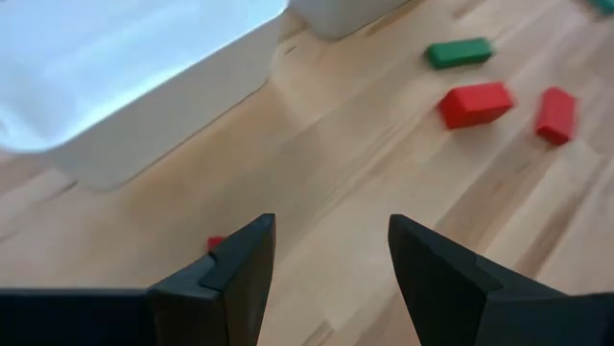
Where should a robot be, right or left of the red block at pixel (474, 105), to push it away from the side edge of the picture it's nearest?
Right
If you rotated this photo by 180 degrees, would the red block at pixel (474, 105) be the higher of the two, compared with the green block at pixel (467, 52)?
Yes
